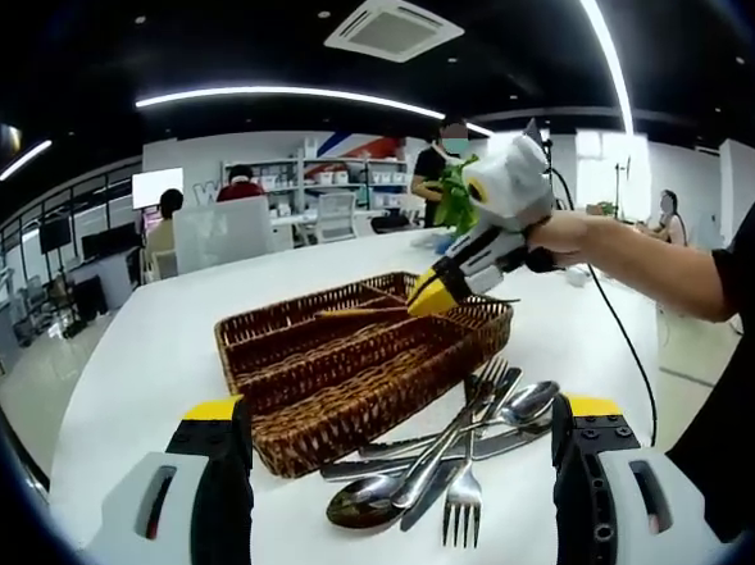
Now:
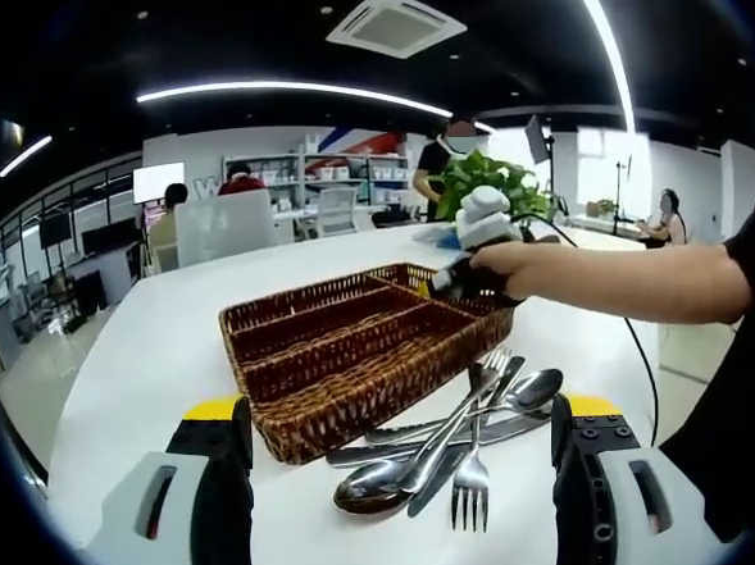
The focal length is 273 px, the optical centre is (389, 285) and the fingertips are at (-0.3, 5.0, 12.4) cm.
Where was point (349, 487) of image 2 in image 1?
[341, 502]
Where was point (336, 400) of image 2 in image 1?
[328, 417]
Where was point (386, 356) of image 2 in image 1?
[381, 369]
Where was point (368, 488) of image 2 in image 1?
[361, 503]
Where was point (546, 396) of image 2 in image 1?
[542, 409]
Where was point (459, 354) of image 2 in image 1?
[454, 366]
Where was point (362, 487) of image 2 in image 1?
[354, 502]
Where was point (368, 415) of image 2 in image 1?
[362, 430]
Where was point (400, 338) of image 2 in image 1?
[396, 350]
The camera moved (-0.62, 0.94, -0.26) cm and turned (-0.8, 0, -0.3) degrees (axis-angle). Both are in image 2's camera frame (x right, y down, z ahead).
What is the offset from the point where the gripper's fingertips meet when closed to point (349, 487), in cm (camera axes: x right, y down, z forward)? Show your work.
Same point in image 1: (341, 502)
Lens distortion: too large to triangulate
Depth ≈ 13.8 cm
Right of the camera ≈ -2.6 cm
Down from the camera ≈ 13.0 cm
From the fingertips = (right, down, depth) − fingertips = (-2.6, 13.0, 13.8) − (-0.3, 5.0, 12.4) = (-2.3, 8.0, 1.4) cm
Between the fingers? no
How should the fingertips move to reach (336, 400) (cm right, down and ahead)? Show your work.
Same point in image 1: (328, 417)
Lens distortion: too large to triangulate
Depth ≈ 18.4 cm
Right of the camera ≈ -3.9 cm
Down from the camera ≈ 8.4 cm
From the fingertips = (right, down, depth) − fingertips = (-3.9, 8.4, 18.4) − (-0.3, 5.0, 12.4) = (-3.6, 3.4, 6.0) cm
Between the fingers? no
